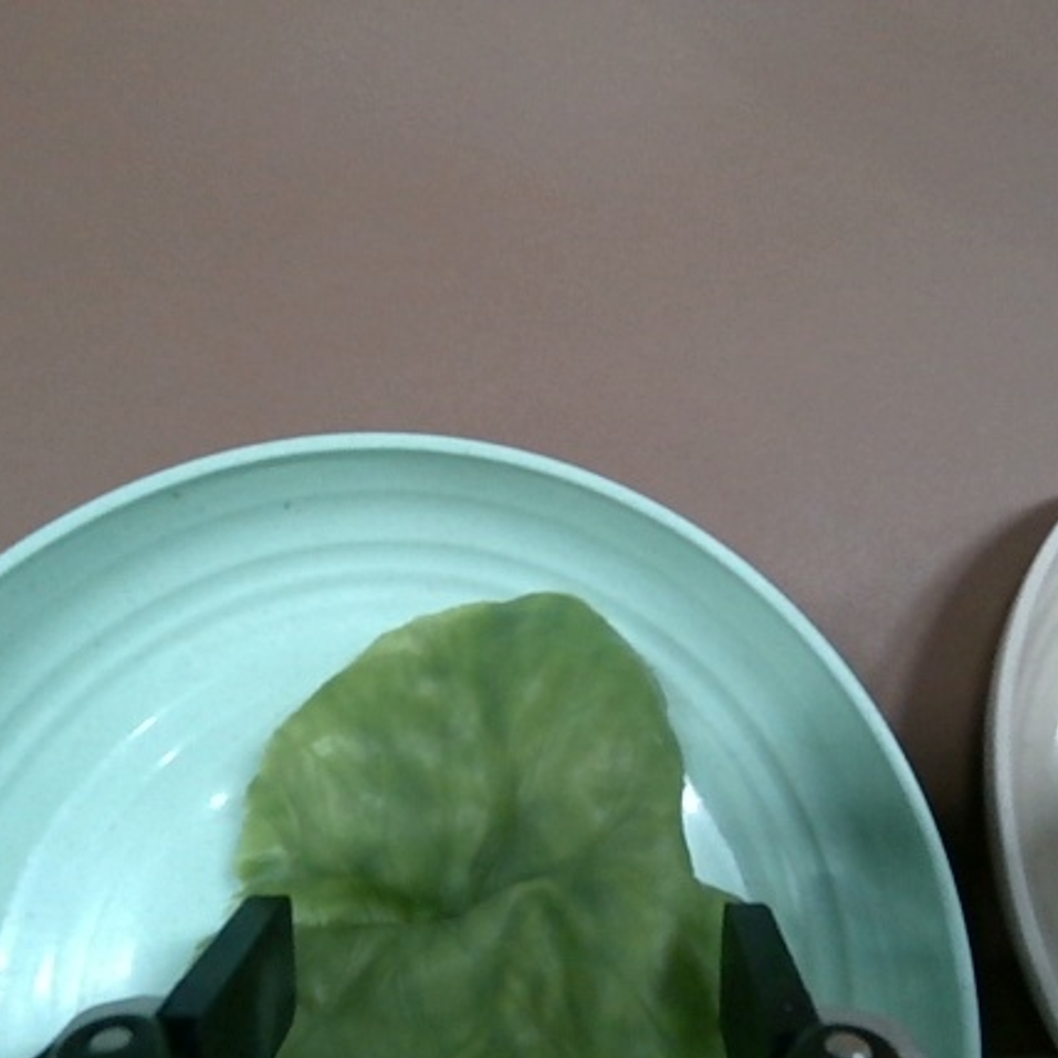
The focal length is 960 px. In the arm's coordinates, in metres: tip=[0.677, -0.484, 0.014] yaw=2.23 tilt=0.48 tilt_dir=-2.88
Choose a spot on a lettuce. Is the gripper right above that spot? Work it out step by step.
Lettuce: pixel (485, 863)
Where the gripper would land: (506, 966)
Gap right in the image: about -0.004 m
Gap up in the image: about 0.016 m
Image right, in the arm's axes = (cos(yaw), sin(yaw)) = (cos(2.23), sin(2.23)) = (-0.612, 0.790)
Image up, in the arm's axes = (-sin(yaw), cos(yaw)) = (-0.790, -0.612)
Move = gap right * image right + gap up * image up = -0.004 * (-0.612, 0.790) + 0.016 * (-0.790, -0.612) = (-0.010, -0.013) m
Target = tip + move = (0.677, -0.484) + (-0.010, -0.013) = (0.667, -0.497) m
Length of the move = sqrt((-0.010)^2 + (-0.013)^2) = 0.016 m
Lined up (within 0.02 m)? 0.016 < 0.02, so yes
